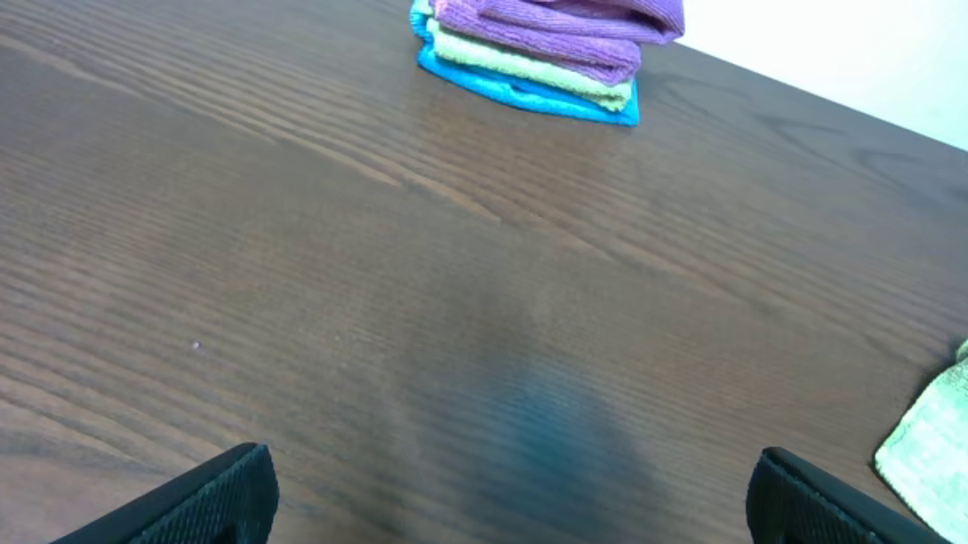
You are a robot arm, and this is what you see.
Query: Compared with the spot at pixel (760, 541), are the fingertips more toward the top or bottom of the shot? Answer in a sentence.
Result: The fingertips are nearer the top of the shot than the spot at pixel (760, 541).
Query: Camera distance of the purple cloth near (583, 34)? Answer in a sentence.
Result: Relative to the camera, the purple cloth near (583, 34) sits at a depth of 35.2 centimeters.
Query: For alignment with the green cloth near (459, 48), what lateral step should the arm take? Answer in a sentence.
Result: The left-right offset of the green cloth near (459, 48) with respect to the end effector is 3.3 centimeters to the left.
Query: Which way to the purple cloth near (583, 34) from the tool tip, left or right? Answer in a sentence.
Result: Aligning the TCP with the purple cloth near (583, 34) requires a shift to the right.
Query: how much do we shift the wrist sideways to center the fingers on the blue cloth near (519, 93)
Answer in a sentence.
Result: Measured left/right from the fingertips, the blue cloth near (519, 93) sits 0.9 centimeters to the right.
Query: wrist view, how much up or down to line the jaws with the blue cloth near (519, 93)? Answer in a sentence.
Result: The vertical component of the blue cloth near (519, 93)'s offset from the gripper axis, in the wrist image, is 3.3 centimeters up.
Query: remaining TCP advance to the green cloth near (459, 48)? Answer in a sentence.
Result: The forward distance from the fingertips along the approach axis to the green cloth near (459, 48) is 32.3 centimeters.
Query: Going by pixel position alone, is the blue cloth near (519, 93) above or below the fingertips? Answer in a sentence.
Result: In the picture, the blue cloth near (519, 93) is above the fingertips.
